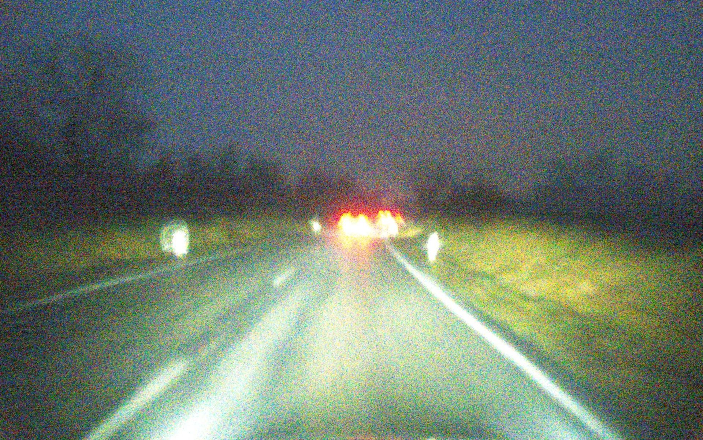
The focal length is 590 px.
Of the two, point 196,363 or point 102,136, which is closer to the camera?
point 196,363

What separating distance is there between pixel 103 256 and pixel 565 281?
15.7 meters

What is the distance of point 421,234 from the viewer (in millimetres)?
21741

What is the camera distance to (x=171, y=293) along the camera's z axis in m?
11.7

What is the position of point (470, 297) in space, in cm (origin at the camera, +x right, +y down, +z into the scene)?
(231, 157, 1205)

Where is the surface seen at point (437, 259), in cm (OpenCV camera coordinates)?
(293, 150, 2163)

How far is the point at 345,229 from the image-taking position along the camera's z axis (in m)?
44.5

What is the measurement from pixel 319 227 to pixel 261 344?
62621 millimetres

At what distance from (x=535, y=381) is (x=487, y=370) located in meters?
0.49

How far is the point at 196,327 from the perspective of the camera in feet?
27.1

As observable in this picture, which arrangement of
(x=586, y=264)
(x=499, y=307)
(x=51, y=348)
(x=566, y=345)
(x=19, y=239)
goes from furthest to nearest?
1. (x=19, y=239)
2. (x=586, y=264)
3. (x=499, y=307)
4. (x=566, y=345)
5. (x=51, y=348)

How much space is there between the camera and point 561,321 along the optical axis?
9.41 metres

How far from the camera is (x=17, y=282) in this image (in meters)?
14.1

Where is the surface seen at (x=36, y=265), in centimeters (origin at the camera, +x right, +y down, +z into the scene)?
(-899, 131, 1657)

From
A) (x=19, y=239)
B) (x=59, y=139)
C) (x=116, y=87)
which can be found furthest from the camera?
(x=116, y=87)

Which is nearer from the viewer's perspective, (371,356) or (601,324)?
(371,356)

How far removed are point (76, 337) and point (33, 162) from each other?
16.4 m

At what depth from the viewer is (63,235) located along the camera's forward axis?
68.9ft

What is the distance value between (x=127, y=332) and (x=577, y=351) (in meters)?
5.72

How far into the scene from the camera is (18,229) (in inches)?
748

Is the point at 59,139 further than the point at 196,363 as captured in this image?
Yes

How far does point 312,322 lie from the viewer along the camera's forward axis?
336 inches

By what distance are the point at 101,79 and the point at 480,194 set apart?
20.9m
